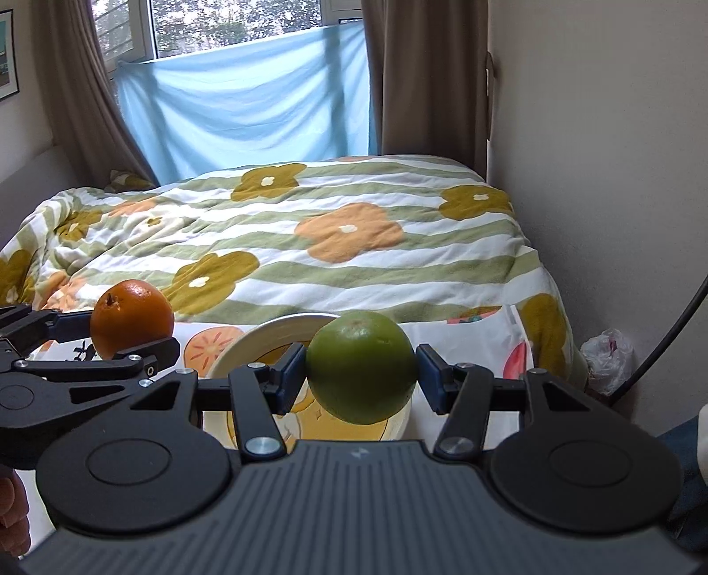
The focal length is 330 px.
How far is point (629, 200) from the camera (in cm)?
52.7
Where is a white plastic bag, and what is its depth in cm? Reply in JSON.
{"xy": [609, 354], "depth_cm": 58.3}
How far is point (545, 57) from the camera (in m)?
0.70
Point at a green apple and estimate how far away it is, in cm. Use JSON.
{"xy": [361, 372], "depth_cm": 12.0}
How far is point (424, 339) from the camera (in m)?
0.36
